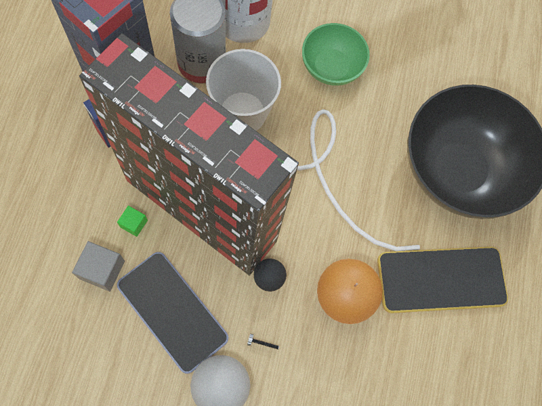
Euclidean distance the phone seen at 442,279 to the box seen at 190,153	0.401 meters.
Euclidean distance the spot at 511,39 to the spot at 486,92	0.150 meters.
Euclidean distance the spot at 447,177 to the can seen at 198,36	0.369 meters.
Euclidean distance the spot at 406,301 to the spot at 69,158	0.462 meters.
